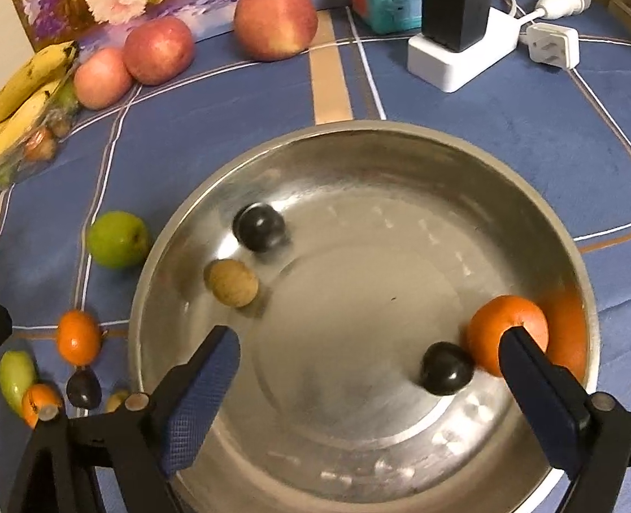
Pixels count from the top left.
Taking depth into account, the dark glossy plum seen at (446,368) and the round steel basin seen at (479,157) are 11.0 centimetres apart.
Taking depth into account, the round orange mandarin seen at (491,322) and the small tan-brown round fruit seen at (231,283) are 12.6 centimetres apart.
Taking depth into account, the spot at pixel (111,190) and the spot at pixel (595,182) are 36.8 centimetres apart.
Taking depth into account, the spot at pixel (464,342) and the spot at pixel (179,405) are 13.8 centimetres apart.
Taking depth into account, the spot at pixel (276,12) and the spot at pixel (142,20) are 19.0 centimetres apart.
Given the dark glossy plum seen at (446,368) and the small tan-brown round fruit seen at (231,283), the farther one from the lens is the small tan-brown round fruit.
